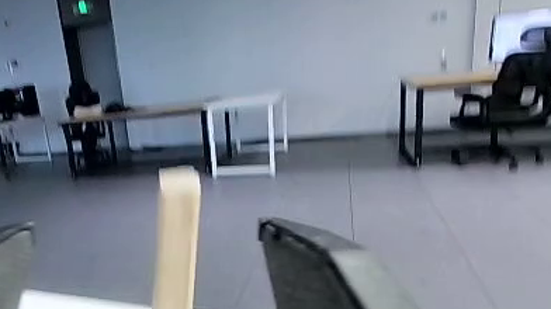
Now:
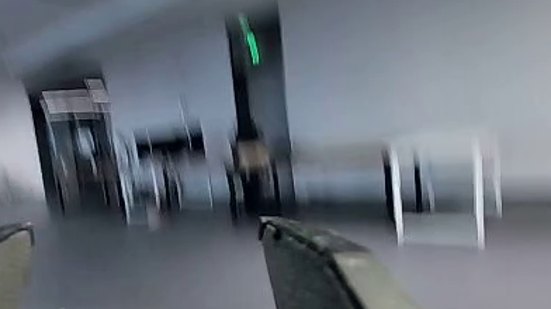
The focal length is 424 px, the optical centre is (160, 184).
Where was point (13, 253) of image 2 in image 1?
on the gripper
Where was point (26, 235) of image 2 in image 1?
on the gripper
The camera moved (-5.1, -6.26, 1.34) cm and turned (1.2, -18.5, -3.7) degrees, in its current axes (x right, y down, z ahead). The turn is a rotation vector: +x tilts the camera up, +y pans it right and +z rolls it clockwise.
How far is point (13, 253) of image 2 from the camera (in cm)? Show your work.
Match in image 1: it moves with the camera, so can't triangulate
Depth ≈ 9.1 cm
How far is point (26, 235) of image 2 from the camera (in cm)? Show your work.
Match in image 1: it moves with the camera, so can't triangulate
Depth ≈ 9.9 cm
